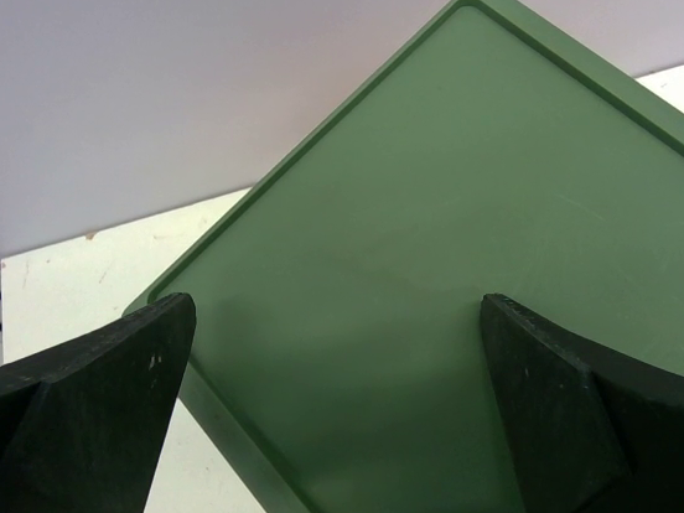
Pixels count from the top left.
I need the actual distance from the spot at (342, 262) to the flat green plastic panel located at (451, 258), not the on-screen one.
1: 3.5 centimetres
2: 2.0 centimetres
3: 6.1 centimetres
Answer: 1
Estimate the real-world distance between the spot at (314, 107) and the spot at (217, 490).
1: 43.9 centimetres
2: 19.1 centimetres
3: 66.7 centimetres
4: 28.9 centimetres
Answer: 4
How far does the spot at (184, 451) lie from the point of view of this shot?
1: 10.7 centimetres
2: 37.9 centimetres
3: 16.3 centimetres
4: 24.9 centimetres
Answer: 2
Estimate the distance from the camera to the flat green plastic panel located at (451, 258).
1: 15.3 centimetres
2: 8.0 centimetres
3: 4.2 centimetres
Answer: 1
Tell me whether the spot at (314, 107) is closer to the camera than the spot at (441, 257).
1: Yes
2: No
Answer: 2
checking depth order, the spot at (552, 57) or the spot at (217, 490) nearer the camera?
1: the spot at (552, 57)
2: the spot at (217, 490)
Answer: 1
Tell me the distance between the camera and the spot at (342, 262).
1: 16.0 centimetres
2: 7.8 centimetres
Answer: 1
